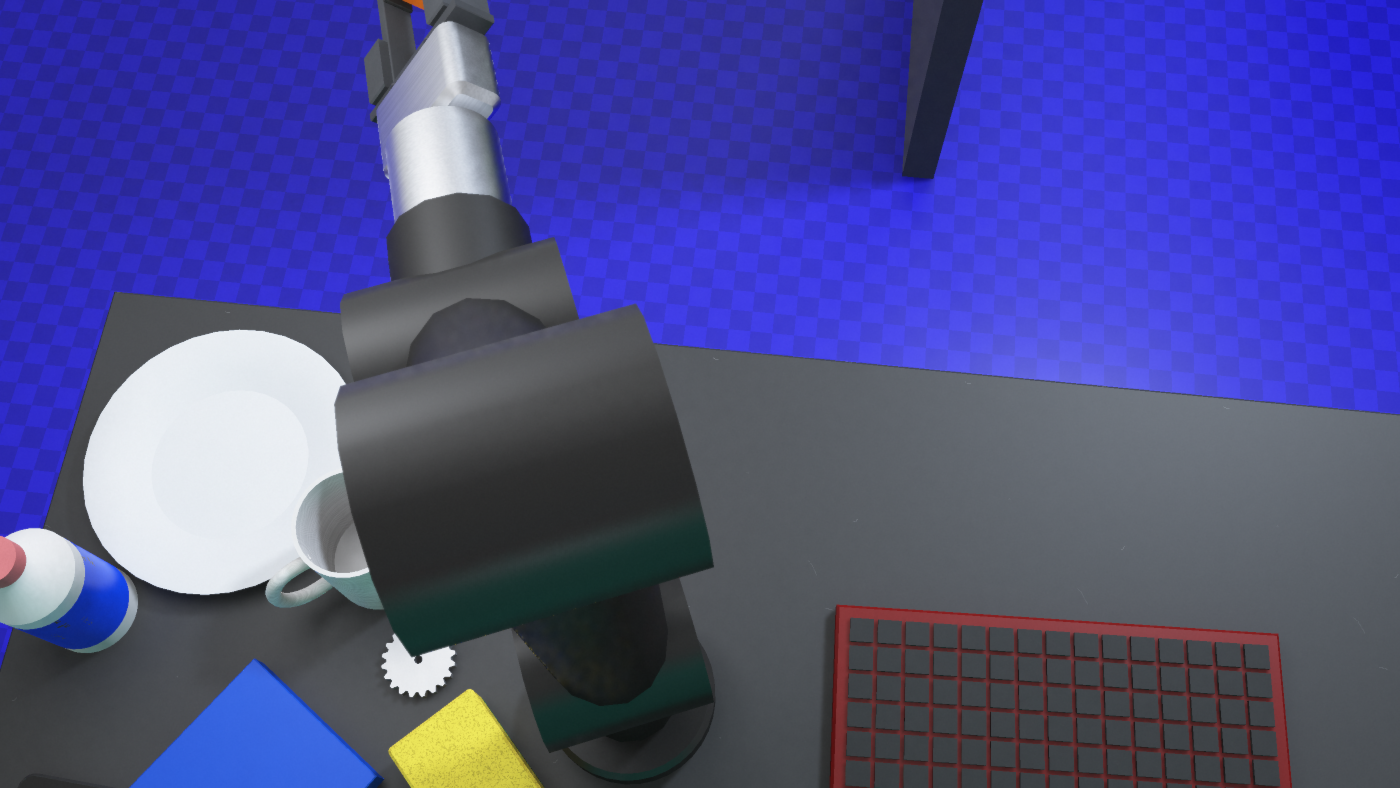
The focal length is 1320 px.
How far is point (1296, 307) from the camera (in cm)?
180.5
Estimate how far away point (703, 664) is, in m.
0.71
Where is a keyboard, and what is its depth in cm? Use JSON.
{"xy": [1052, 703], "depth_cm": 88.2}
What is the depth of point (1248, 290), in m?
1.82
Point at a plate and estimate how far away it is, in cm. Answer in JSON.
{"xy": [211, 459], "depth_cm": 97.1}
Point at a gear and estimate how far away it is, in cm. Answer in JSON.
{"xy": [416, 673], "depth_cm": 90.7}
